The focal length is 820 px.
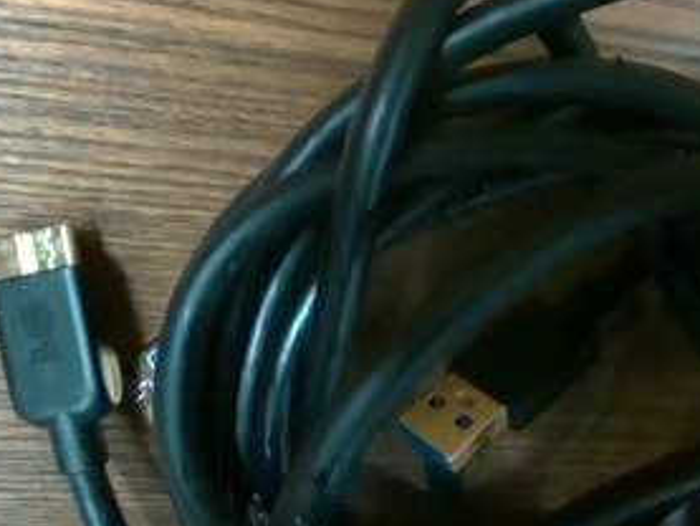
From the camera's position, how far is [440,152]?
10.0 centimetres

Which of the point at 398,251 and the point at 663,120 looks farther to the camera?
the point at 398,251

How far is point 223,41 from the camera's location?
0.391ft

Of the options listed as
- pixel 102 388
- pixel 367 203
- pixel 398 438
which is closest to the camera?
pixel 367 203

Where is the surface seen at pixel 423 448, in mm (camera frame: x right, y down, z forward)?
(11, 30, 131)

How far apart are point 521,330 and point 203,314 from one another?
5.4 cm

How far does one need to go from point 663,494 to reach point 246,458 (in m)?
0.066

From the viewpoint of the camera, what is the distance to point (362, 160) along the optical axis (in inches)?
3.65

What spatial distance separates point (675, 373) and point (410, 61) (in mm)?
87

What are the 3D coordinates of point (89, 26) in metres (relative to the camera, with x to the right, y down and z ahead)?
(-0.037, -0.034, 0.114)

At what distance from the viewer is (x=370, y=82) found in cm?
9.3

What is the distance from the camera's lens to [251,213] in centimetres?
10.0

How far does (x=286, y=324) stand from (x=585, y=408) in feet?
0.220

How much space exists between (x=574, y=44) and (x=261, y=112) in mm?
45

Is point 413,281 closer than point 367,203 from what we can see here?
No

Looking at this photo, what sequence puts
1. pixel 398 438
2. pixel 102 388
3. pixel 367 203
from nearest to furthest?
pixel 367 203
pixel 102 388
pixel 398 438

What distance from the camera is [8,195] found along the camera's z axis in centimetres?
11.6

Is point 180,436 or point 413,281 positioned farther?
point 413,281

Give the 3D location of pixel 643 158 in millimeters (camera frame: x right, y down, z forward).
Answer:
(37, -13, 108)

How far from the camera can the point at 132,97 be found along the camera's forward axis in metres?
0.117

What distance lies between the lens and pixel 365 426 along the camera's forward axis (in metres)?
0.094

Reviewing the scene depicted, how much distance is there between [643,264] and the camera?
13.0cm

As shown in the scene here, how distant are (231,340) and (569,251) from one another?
0.042m
